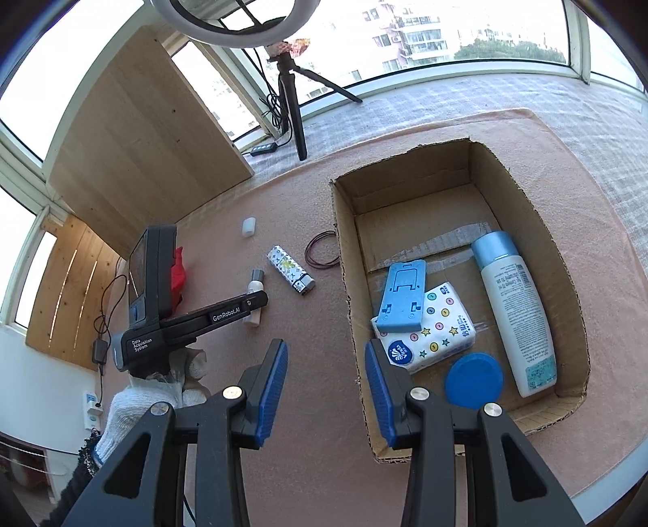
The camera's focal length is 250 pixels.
Prompt: Find a blue lid and give the pixel.
Response: (x=474, y=381)

Prompt: Measured from the camera, is the point at (x=468, y=273) farther than the cardboard box near (x=453, y=191)? Yes or no?
Response: no

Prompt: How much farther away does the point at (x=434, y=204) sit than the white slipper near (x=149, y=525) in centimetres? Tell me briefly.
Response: No white slipper in view, so I can't say.

Prompt: what is distance of the point at (x=508, y=266) to the camera
(in centimetres) Tell me briefly.
Response: I'd say 16.5 cm.

